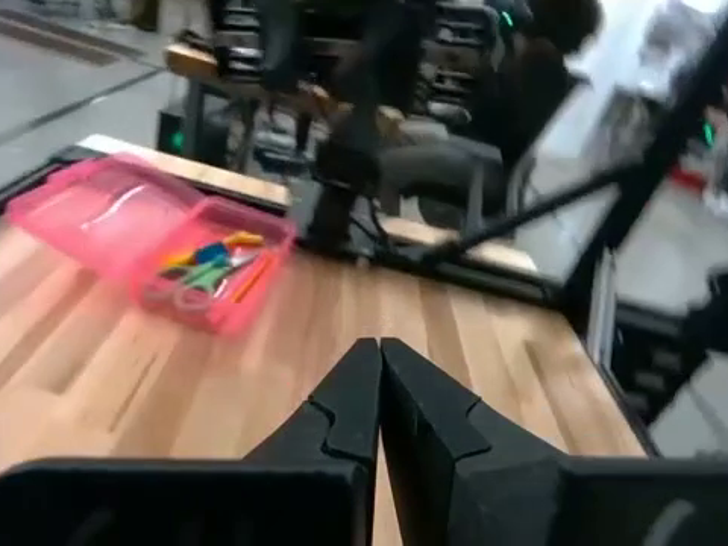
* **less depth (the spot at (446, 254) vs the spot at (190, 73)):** The spot at (446, 254).
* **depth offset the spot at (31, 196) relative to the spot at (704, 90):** -89 mm.
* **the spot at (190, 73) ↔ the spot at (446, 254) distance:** 1242 mm.
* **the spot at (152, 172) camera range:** 617 mm.
